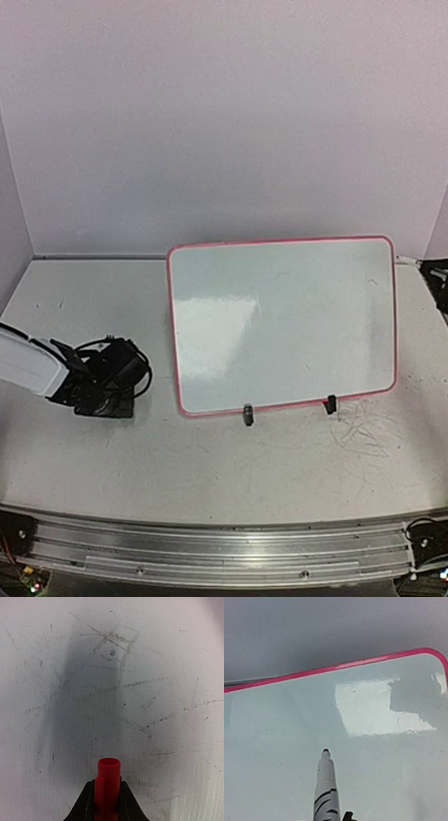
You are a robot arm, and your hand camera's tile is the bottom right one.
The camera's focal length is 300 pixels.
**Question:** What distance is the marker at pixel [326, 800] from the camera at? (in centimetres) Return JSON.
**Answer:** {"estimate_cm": 10.9}

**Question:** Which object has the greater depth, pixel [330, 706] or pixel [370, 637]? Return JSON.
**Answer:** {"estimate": "pixel [370, 637]"}

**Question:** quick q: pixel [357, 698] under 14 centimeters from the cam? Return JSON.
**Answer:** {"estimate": false}

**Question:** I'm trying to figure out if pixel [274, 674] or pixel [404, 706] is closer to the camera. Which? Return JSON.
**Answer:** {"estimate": "pixel [404, 706]"}

